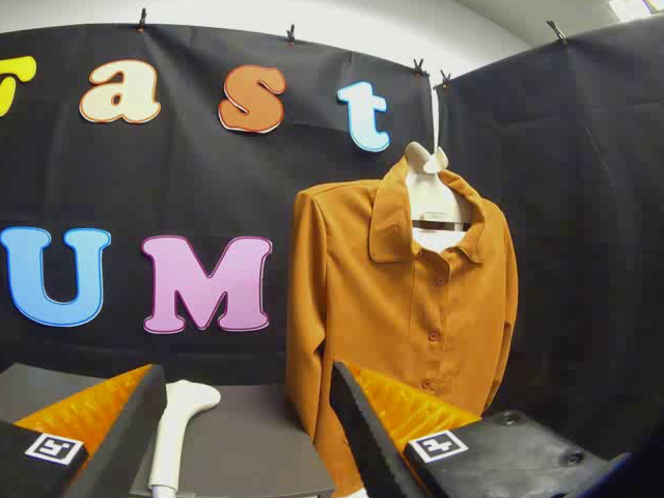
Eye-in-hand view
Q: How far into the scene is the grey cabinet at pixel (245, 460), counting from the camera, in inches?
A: 14.4 in
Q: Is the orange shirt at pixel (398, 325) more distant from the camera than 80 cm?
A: no
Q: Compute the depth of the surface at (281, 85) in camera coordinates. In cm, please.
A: 96.2 cm
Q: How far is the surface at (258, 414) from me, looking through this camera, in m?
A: 0.490 m
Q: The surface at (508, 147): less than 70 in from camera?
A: yes
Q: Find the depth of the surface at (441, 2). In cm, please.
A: 144.5 cm
